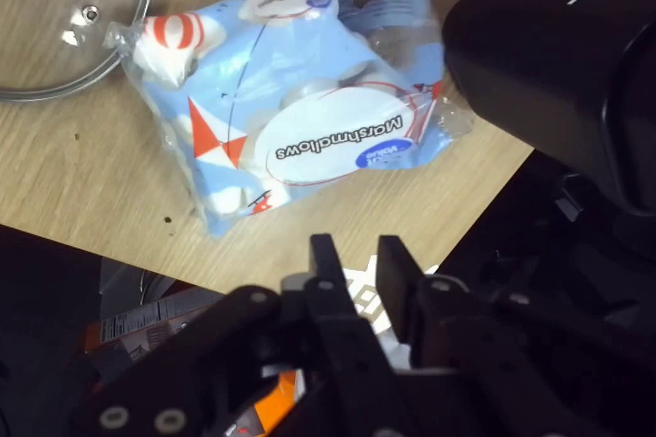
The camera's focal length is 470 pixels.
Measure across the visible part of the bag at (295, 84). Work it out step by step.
True span ≈ 20.0 cm
Edge pixels: (161, 131), (440, 34)
Apparent span = √((440 - 161)² + (131 - 34)²) = 295 px
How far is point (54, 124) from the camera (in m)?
0.316
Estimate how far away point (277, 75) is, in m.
0.281
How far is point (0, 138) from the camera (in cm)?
31.2
